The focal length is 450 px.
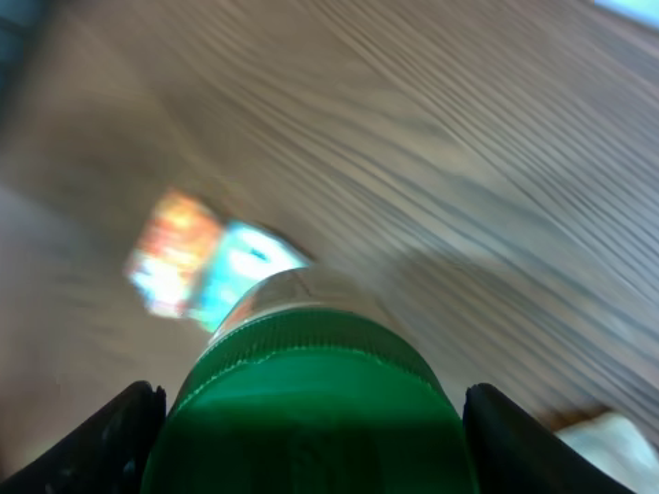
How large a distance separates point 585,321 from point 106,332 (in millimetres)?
348

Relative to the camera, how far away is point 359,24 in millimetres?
284

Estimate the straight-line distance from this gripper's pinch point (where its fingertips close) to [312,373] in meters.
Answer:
0.02

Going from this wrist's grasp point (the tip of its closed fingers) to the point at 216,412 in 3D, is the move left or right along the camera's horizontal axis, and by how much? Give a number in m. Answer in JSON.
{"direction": "left", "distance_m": 0.019}

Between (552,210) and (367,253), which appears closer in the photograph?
(552,210)

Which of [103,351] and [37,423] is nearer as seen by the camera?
[103,351]

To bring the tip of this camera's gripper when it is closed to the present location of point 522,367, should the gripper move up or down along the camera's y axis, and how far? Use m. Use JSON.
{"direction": "down", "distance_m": 0.030}

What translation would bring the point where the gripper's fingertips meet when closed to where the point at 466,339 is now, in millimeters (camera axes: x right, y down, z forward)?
(78, 18, 156)

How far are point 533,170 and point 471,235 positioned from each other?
0.155ft

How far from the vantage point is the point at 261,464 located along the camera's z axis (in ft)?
0.25

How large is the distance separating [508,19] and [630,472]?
23.4 centimetres

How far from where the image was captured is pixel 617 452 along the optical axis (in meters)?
0.20

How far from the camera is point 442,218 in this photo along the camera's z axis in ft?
0.85

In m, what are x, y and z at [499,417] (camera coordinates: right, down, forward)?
(0.029, 0.030, 0.077)

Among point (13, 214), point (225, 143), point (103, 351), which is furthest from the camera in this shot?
point (13, 214)

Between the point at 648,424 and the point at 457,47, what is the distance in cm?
22.2

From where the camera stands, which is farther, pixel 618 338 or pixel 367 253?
pixel 367 253

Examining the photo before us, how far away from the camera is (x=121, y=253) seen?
363mm

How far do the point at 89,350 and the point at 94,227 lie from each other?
0.10m

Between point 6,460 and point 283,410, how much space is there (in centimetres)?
48.5

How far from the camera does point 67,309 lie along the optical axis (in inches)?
15.27

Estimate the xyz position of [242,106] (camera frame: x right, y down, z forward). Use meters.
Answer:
(-0.063, -0.101, 0.319)

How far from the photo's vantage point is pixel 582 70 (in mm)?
232

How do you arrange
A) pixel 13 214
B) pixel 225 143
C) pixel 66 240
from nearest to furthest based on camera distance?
pixel 225 143 < pixel 66 240 < pixel 13 214

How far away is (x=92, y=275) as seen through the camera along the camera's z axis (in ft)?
1.23

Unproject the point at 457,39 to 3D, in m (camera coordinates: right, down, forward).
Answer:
(0.075, -0.121, 0.258)

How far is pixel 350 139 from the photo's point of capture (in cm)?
28.4
